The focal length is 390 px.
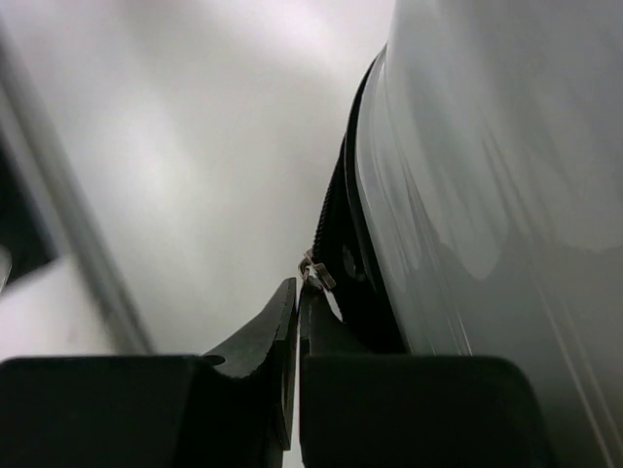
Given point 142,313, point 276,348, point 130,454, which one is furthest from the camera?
point 142,313

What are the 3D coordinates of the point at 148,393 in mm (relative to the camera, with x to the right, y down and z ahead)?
(-14, 14, 35)

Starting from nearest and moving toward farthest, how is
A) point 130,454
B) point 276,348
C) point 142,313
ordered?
1. point 130,454
2. point 276,348
3. point 142,313

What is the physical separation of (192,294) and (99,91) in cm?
16.2

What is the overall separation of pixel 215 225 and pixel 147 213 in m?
0.05

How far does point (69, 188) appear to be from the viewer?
0.863 feet

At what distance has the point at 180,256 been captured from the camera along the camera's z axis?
0.25 metres

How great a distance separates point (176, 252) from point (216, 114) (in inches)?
3.83

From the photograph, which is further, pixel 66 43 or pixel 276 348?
pixel 66 43

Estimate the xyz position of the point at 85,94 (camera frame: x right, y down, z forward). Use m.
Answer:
(-0.159, -0.098, 0.279)

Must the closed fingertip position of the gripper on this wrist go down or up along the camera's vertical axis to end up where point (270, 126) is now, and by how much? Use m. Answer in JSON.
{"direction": "up", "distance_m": 0.091}

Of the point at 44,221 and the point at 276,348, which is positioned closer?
the point at 276,348

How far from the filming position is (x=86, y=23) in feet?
0.96

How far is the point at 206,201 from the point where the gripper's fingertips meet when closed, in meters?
0.13

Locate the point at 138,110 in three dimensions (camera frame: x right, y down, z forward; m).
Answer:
(-0.119, -0.085, 0.274)

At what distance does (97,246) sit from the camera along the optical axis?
0.25 meters

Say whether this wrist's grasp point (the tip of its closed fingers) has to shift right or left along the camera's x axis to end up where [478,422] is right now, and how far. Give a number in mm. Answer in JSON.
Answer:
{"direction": "right", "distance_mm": 19}

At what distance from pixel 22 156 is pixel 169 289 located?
140 mm

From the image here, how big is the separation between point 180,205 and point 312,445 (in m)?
0.24

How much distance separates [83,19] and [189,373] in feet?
1.14

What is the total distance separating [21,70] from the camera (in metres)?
0.28

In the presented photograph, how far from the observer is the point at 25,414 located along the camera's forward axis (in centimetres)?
3.4

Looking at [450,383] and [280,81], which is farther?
[280,81]

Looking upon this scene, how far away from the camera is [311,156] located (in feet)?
0.86

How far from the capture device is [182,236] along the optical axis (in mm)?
252

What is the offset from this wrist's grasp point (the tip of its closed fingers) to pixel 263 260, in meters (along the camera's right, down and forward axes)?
(-0.024, -0.002, 0.097)

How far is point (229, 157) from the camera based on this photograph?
263 mm
